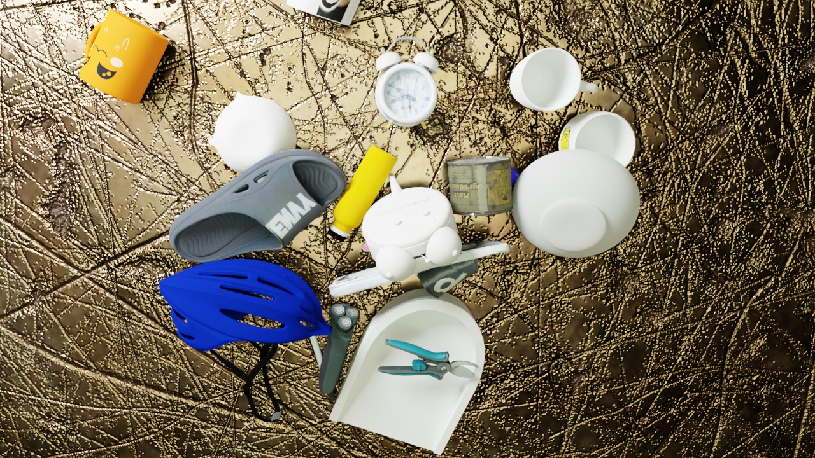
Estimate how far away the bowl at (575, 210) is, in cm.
81.7
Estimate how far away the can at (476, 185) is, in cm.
82.9
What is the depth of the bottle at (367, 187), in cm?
84.4
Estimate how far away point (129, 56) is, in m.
0.739
